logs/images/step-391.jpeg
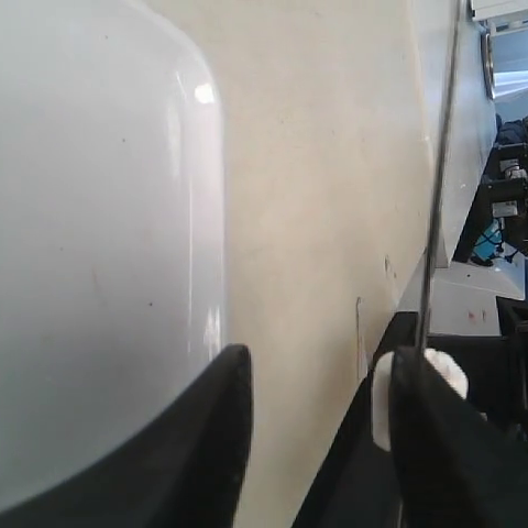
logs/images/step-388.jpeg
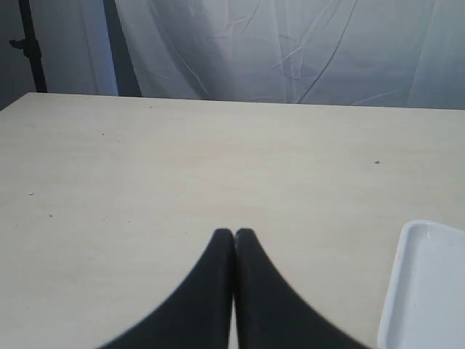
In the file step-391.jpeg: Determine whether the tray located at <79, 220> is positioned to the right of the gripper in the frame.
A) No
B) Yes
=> A
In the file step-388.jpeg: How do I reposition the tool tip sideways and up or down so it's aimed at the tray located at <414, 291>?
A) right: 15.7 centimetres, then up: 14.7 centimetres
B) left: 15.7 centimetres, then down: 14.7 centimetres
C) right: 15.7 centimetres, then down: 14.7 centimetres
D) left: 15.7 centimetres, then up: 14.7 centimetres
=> C
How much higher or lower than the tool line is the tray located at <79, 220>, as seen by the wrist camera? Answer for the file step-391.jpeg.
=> Up: 1.2 centimetres.
